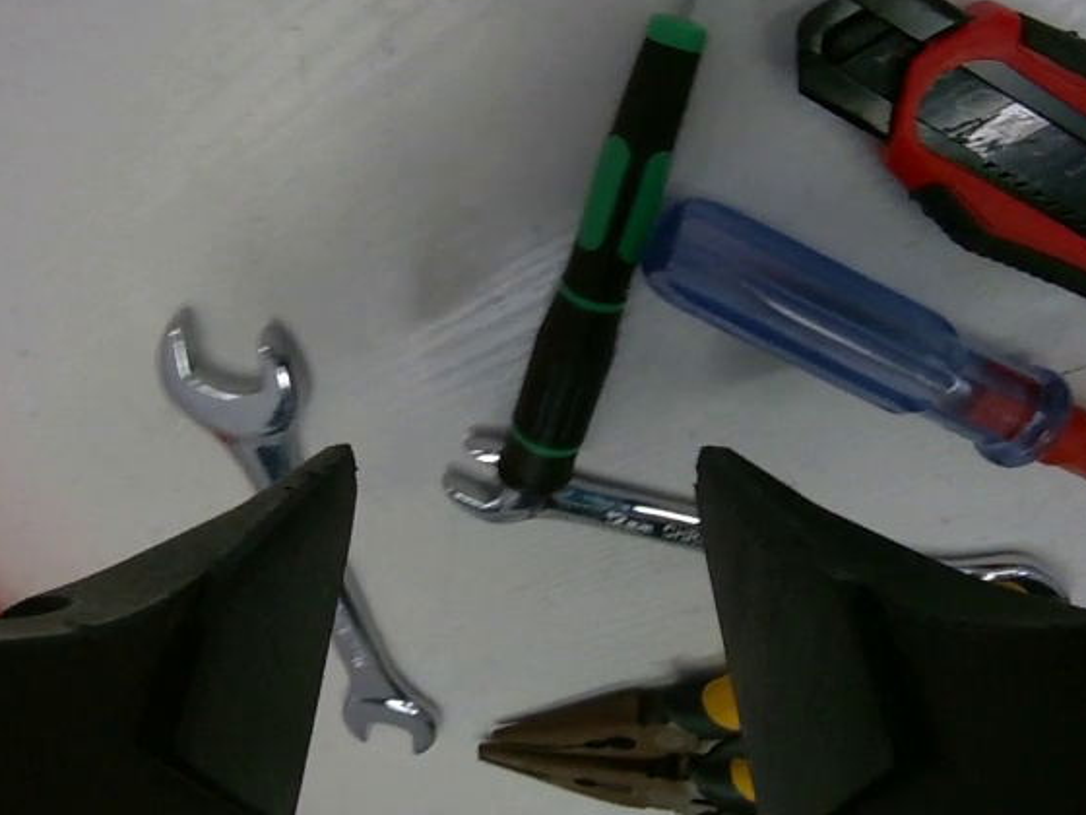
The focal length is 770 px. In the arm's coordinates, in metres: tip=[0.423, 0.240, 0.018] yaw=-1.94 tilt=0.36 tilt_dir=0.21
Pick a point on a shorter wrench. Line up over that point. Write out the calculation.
Shorter wrench: at (253, 412)
Where the gripper would land: (537, 422)
Error right in the picture ≈ -0.074 m
Error up in the picture ≈ -0.014 m
Picture right, in the arm's axes = (cos(yaw), sin(yaw)) = (cos(-1.94), sin(-1.94)) = (-0.361, -0.933)
Picture up, in the arm's axes = (-sin(yaw), cos(yaw)) = (0.933, -0.361)
Move = error right * picture right + error up * picture up = -0.074 * (-0.361, -0.933) + (-0.014) * (0.933, -0.361) = (0.014, 0.074) m
Goal = tip + move = (0.423, 0.240) + (0.014, 0.074) = (0.437, 0.314) m
Length of the move = sqrt(0.014^2 + 0.074^2) = 0.075 m
Lined up before moving (within 0.02 m)? 0.075 >= 0.02, so no
